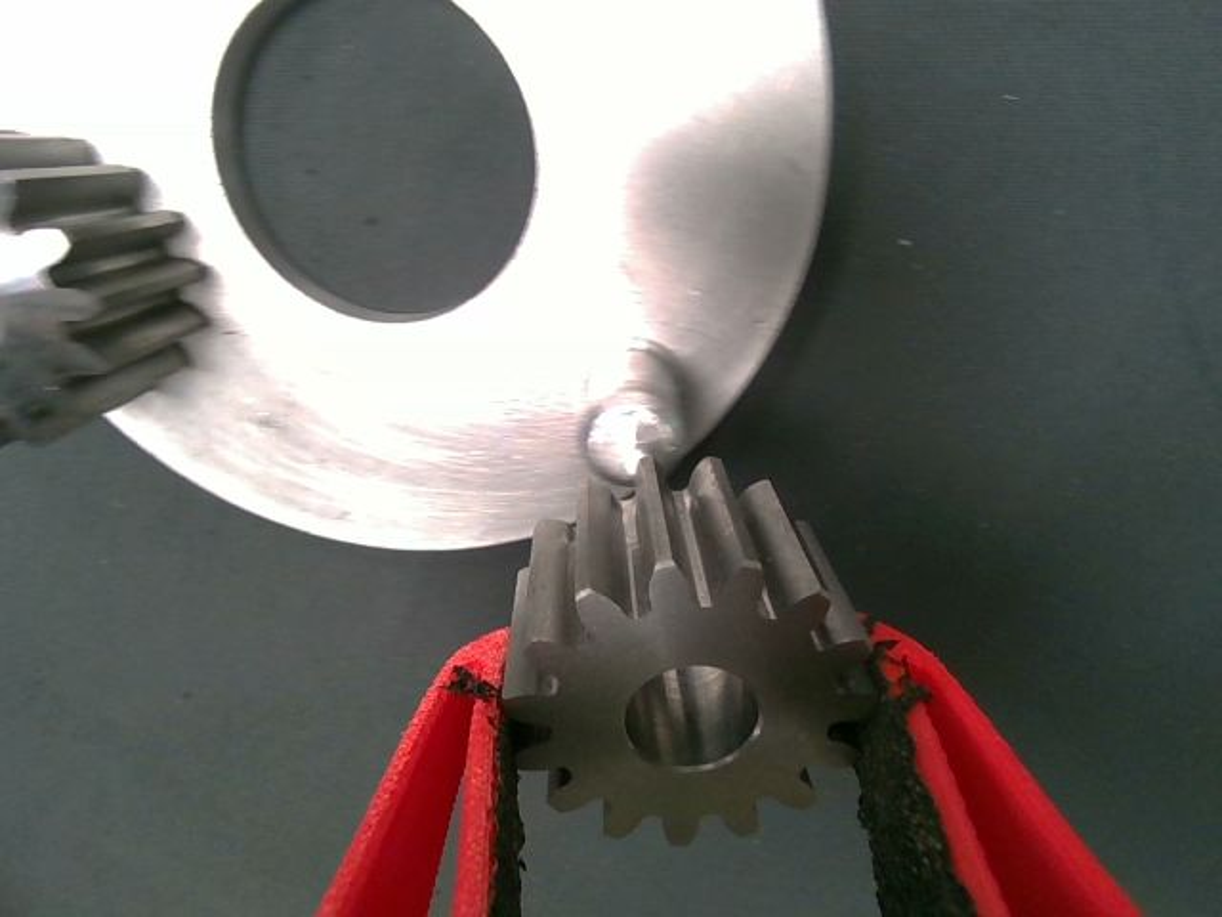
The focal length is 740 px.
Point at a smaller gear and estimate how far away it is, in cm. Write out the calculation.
Location: (690, 648)
Endpoints: (510, 651), (869, 651)
Size in the image = 869 - 510 = 359 px
Actual size ≈ 3.9 cm
Depth = focal length × actual size / size in the image = 740 × 3.9 / 359 = 8.0 cm
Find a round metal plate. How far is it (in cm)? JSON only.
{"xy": [680, 125], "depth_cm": 10.9}
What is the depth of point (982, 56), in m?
0.112
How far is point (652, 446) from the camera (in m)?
0.118
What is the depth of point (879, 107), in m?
0.115
